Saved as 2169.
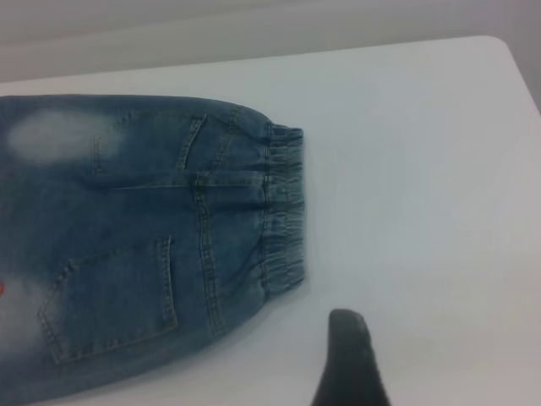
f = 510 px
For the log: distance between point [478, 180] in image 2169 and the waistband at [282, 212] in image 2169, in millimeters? 212 millimeters.
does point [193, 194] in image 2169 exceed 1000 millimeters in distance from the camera No.
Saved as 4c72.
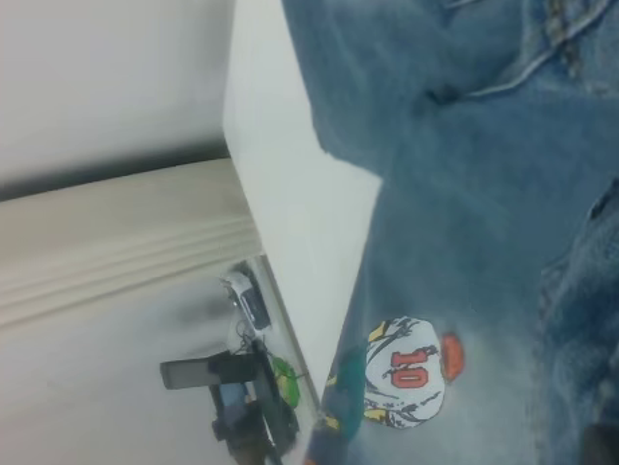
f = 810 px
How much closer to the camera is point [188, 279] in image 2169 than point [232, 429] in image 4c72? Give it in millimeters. 2105 millimeters.
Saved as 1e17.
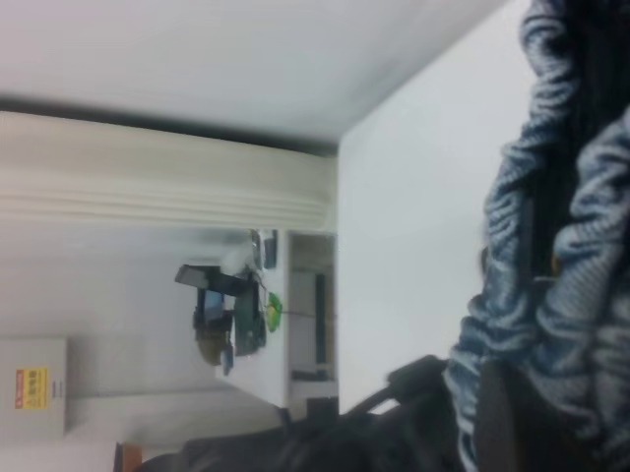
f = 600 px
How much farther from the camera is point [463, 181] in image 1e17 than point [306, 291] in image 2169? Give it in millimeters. 152 millimeters.
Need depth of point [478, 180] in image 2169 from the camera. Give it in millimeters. 552 millimeters.
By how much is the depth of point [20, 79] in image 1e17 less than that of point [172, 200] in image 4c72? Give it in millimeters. 250 millimeters.
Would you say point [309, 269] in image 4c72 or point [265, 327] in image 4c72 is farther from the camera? Point [265, 327] in image 4c72.
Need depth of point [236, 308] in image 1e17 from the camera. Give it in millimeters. 2407 millimeters.
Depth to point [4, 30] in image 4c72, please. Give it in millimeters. 767 millimeters.
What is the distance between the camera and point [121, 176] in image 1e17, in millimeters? 970 millimeters.
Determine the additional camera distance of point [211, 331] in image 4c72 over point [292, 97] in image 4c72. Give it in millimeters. 1993 millimeters.
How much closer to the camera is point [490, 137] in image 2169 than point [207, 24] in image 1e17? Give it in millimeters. 123 millimeters.
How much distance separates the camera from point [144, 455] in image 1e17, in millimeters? 3102 millimeters.
